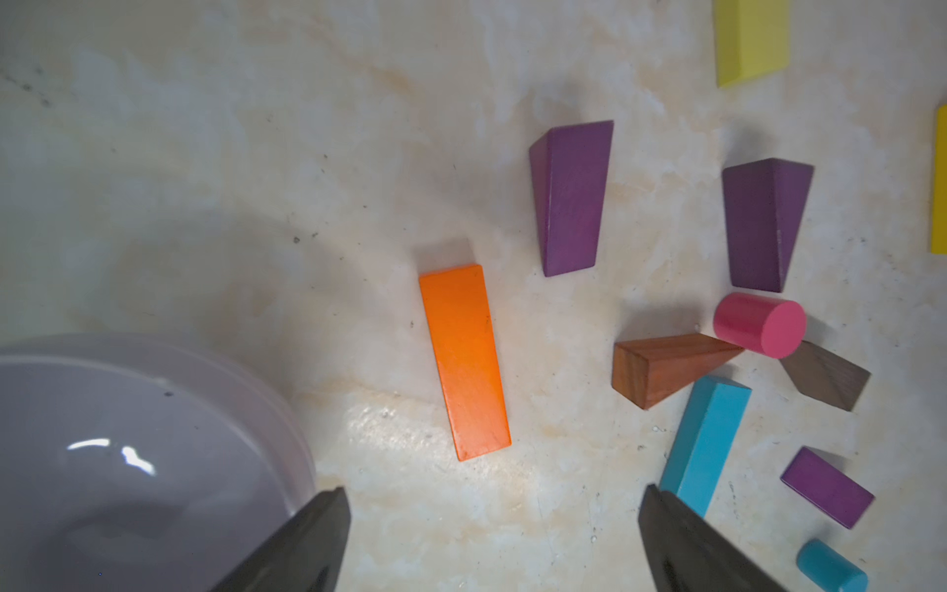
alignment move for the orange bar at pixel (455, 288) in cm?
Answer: 1.3 to the left and 3.0 up
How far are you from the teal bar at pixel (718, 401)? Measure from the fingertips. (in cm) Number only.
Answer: 17.3
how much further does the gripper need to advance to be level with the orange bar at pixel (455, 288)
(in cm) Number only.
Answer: 7.6
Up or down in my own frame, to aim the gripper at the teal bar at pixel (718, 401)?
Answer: down
